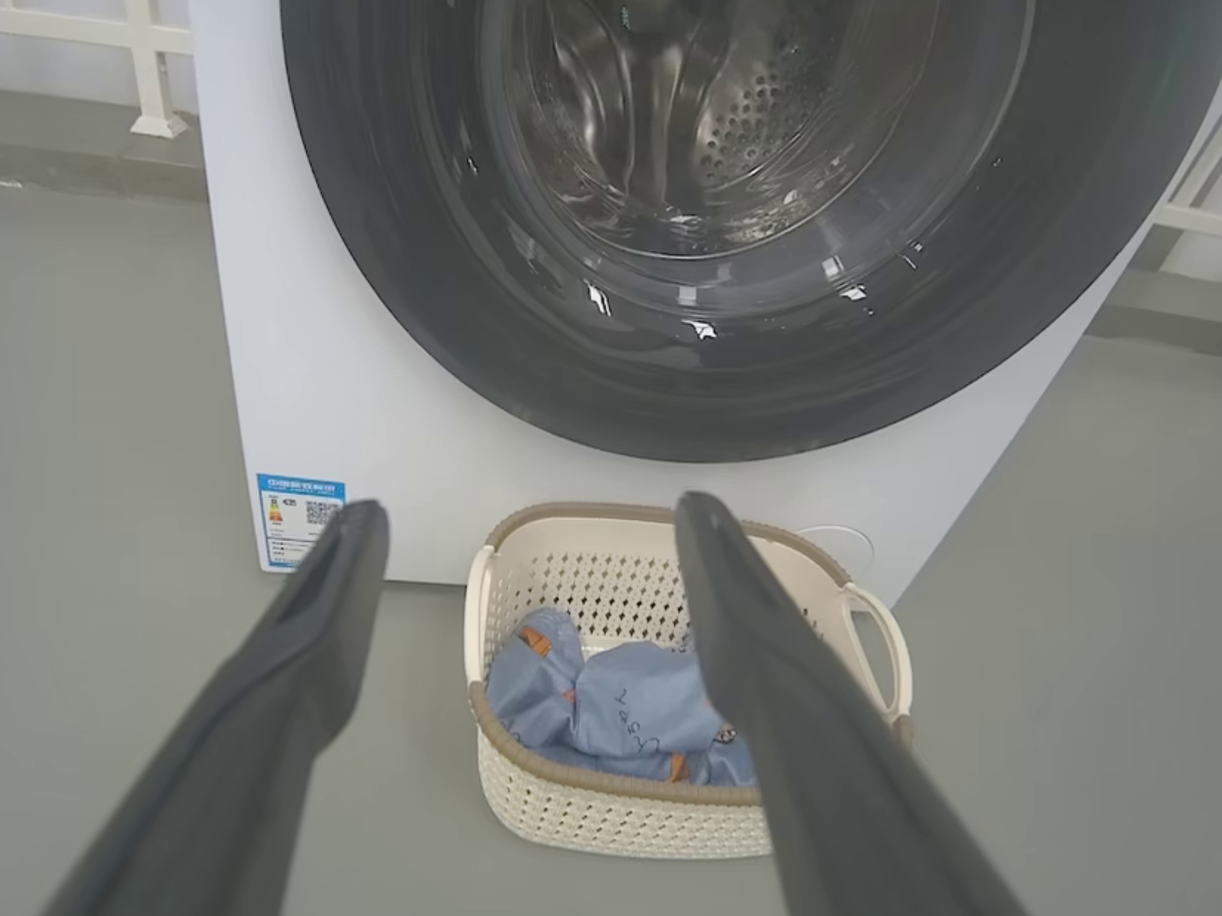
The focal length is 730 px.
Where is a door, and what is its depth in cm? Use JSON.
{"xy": [1114, 213], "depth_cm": 39.2}
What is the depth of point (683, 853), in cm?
46.3
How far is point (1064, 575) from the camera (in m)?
0.77
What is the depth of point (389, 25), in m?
0.34
